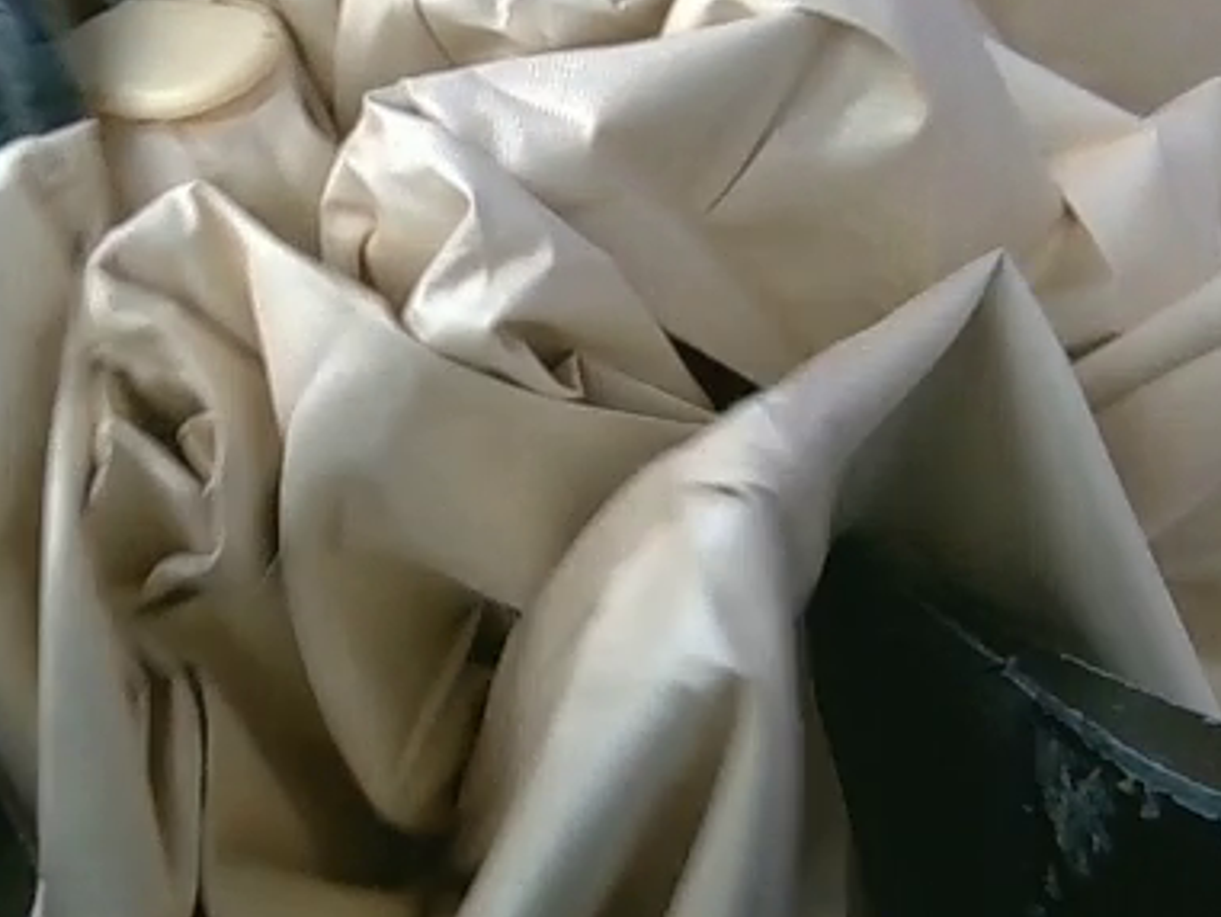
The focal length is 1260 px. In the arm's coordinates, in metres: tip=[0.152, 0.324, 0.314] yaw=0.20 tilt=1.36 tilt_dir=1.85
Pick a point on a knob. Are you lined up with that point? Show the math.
Knob: at (181, 56)
Going straight down, the gripper lands at: (783, 868)
Gap right in the picture ≈ 0.002 m
Gap up in the picture ≈ 0.024 m
Picture right, in the arm's axes = (cos(yaw), sin(yaw)) = (cos(0.20), sin(0.20)) = (0.980, 0.199)
Picture up, in the arm's axes = (-sin(yaw), cos(yaw)) = (-0.199, 0.980)
Move = gap right × picture right + gap up × picture up = 0.002 × (0.980, 0.199) + 0.024 × (-0.199, 0.980) = (-0.003, 0.024) m
Goal = tip + move = (0.152, 0.324) + (-0.003, 0.024) = (0.149, 0.348) m
Length of the move = √((-0.003)² + 0.024²) = 0.024 m
Lined up (within 0.02 m)? 0.024 ≥ 0.02, so no
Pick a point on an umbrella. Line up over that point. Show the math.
Umbrella: at (725, 197)
Going straight down, the gripper lands at: (783, 868)
Gap right in the picture ≈ 0.042 m (as if seen from straight overhead; perspective puts the point's pixel left of the landing spot)
Gap up in the picture ≈ 0.015 m
Picture right, in the arm's axes = (cos(yaw), sin(yaw)) = (cos(0.20), sin(0.20)) = (0.980, 0.199)
Picture up, in the arm's axes = (-sin(yaw), cos(yaw)) = (-0.199, 0.980)
Move = gap right × picture right + gap up × picture up = 0.042 × (0.980, 0.199) + 0.015 × (-0.199, 0.980) = (0.038, 0.023) m
Goal = tip + move = (0.152, 0.324) + (0.038, 0.023) = (0.190, 0.347) m
Length of the move = √(0.038² + 0.023²) = 0.044 m
Lined up before the move (within 0.02 m)? 0.044 ≥ 0.02, so no
